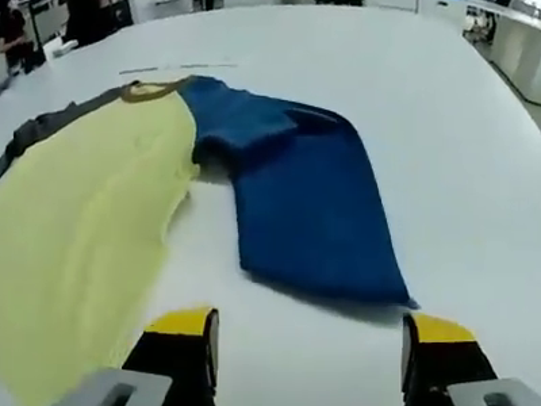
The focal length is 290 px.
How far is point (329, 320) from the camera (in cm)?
15.1
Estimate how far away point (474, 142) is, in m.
0.273
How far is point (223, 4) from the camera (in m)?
2.078
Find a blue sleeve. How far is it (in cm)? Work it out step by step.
Location: (303, 200)
Endpoints: (236, 211), (373, 171)
Size in pixels = √((373 − 236)² + (211 − 171)²) = 143 px
Actual size ≈ 11.2 cm
Distance = focal length × actual size ÷ size in pixels = 290 × 11.2 ÷ 143 = 22.7 cm
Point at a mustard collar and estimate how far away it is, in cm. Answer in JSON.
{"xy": [152, 89], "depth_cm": 38.5}
